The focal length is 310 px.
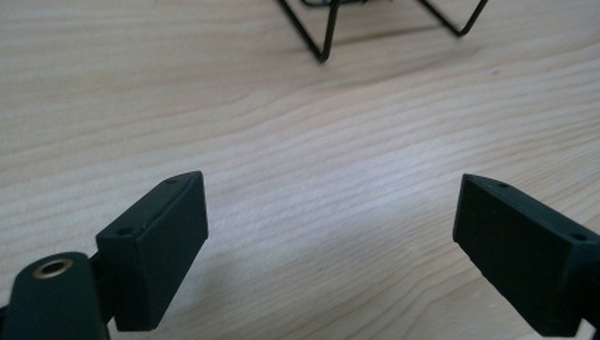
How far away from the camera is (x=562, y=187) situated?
150 millimetres

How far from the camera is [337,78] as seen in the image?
6.85 inches

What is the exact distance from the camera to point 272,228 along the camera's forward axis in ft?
0.404

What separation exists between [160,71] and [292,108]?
2.86 inches

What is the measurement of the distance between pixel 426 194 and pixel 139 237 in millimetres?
119

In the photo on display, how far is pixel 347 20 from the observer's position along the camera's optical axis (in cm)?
20.6

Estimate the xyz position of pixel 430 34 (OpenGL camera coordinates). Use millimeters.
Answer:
(89, 93, -209)

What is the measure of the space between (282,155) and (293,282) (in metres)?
0.057

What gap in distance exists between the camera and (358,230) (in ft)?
0.416

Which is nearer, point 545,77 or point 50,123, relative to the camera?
point 50,123

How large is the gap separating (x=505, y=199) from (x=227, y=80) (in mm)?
137

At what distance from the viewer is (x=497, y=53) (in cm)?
20.6

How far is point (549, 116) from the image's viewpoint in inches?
6.98

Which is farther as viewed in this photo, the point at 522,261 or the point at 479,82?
the point at 479,82

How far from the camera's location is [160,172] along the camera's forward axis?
0.131 meters

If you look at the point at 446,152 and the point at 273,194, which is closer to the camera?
the point at 273,194

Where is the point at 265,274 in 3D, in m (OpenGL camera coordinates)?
(-0.013, -0.038, -0.114)

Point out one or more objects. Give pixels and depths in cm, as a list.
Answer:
- rack [326, 36]: 16.4 cm
